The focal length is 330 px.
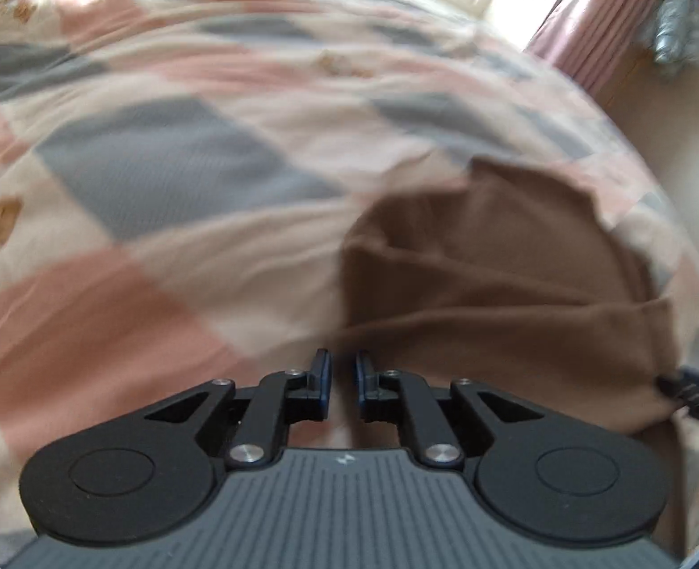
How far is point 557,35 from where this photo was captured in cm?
108.2

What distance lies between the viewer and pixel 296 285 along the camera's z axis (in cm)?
17.2

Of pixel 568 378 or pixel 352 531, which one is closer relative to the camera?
pixel 352 531

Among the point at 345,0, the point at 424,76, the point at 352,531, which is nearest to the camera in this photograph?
the point at 352,531

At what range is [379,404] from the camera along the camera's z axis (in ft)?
0.321

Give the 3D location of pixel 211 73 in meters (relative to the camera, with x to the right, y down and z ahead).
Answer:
(-0.127, -0.194, 0.244)

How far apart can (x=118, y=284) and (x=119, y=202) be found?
4.9 centimetres

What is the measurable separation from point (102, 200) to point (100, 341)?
77mm

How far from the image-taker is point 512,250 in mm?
231

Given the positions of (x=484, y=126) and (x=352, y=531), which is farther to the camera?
(x=484, y=126)

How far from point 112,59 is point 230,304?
31.5cm

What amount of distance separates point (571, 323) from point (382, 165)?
0.183 meters

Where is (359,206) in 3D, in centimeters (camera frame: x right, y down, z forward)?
(0.7, -5.2, 21.7)

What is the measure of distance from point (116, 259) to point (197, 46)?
0.286 meters

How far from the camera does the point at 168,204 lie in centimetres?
15.6

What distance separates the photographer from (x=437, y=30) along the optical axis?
1.992 feet

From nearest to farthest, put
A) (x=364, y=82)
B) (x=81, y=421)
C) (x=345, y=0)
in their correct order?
(x=81, y=421), (x=364, y=82), (x=345, y=0)

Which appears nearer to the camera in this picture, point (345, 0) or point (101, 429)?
point (101, 429)

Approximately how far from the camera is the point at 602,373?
0.577ft

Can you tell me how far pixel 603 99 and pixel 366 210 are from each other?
6.741 feet

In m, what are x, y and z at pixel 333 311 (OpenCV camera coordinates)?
(-0.008, 0.014, 0.175)

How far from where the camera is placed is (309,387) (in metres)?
0.106

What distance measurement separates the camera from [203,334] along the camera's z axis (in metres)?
0.143
